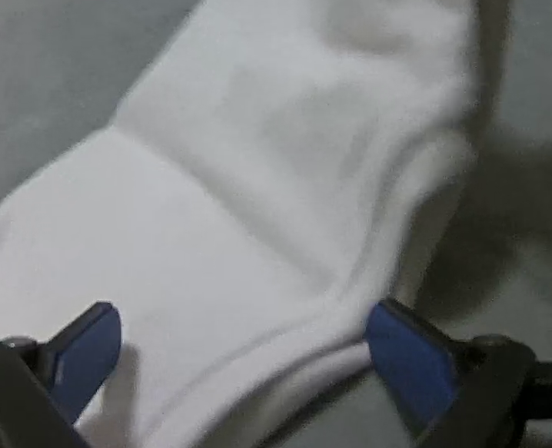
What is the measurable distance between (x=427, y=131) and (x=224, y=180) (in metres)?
0.08

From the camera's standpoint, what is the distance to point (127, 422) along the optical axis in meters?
0.15

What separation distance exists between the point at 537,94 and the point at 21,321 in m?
0.21

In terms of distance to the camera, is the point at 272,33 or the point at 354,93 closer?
the point at 354,93

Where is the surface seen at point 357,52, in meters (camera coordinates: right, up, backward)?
(0.025, 0.052, -0.167)

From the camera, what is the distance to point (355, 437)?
0.14m

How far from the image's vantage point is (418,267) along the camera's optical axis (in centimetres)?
16.2

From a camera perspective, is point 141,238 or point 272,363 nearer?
point 272,363

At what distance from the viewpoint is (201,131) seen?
212 millimetres

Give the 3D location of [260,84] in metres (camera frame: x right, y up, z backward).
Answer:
(-0.005, 0.049, -0.196)

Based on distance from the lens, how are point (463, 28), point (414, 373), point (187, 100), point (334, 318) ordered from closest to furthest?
point (414, 373) → point (463, 28) → point (334, 318) → point (187, 100)

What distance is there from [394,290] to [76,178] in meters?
0.14

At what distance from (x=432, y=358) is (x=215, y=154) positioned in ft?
0.40

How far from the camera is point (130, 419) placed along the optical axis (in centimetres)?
14.7

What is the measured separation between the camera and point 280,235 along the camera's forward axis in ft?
0.59

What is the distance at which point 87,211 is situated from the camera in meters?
0.21

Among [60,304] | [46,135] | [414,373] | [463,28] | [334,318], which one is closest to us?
[414,373]

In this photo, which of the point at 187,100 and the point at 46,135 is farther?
the point at 46,135

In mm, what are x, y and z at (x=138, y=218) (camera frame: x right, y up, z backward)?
(-50, 2, -206)

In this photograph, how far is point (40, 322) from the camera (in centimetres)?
17.8

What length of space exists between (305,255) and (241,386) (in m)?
0.05

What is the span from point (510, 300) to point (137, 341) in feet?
0.37

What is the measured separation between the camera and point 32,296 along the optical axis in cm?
19.1
